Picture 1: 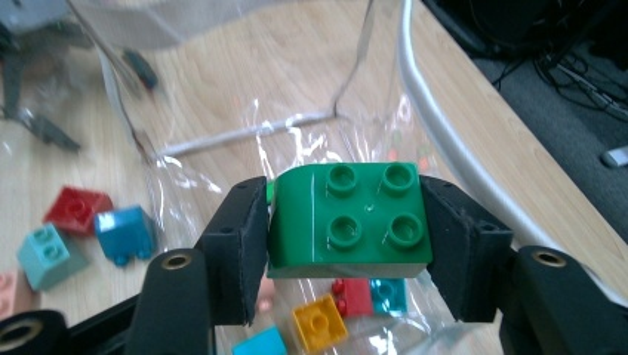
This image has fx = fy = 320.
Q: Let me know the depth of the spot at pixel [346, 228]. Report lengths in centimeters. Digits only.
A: 8.6
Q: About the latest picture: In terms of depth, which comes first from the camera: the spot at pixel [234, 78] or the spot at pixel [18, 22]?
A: spot at pixel [18, 22]
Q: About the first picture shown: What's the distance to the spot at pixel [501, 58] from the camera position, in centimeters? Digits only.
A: 151.4
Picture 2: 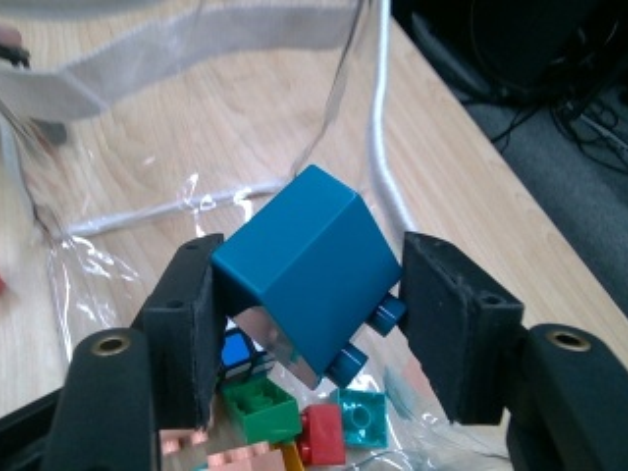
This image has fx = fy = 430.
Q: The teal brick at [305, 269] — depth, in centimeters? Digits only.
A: 8.2
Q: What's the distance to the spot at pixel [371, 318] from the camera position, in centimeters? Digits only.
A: 9.6
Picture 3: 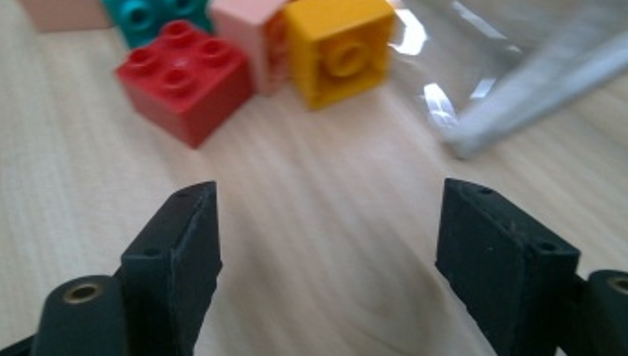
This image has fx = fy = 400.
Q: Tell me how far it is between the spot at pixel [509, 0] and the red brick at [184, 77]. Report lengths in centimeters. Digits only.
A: 14.4
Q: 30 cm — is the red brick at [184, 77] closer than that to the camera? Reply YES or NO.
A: YES
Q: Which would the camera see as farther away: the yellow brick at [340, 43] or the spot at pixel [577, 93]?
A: spot at pixel [577, 93]
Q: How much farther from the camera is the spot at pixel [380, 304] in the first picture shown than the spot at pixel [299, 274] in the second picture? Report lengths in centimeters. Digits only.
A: 16.3
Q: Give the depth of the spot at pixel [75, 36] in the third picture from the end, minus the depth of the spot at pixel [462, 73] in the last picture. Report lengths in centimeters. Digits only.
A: 12.1
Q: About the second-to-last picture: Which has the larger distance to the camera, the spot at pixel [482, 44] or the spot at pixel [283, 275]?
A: spot at pixel [482, 44]
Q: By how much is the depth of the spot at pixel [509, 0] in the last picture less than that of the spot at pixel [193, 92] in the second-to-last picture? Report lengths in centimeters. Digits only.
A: 21.5
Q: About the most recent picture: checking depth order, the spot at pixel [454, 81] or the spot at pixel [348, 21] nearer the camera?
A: spot at pixel [348, 21]
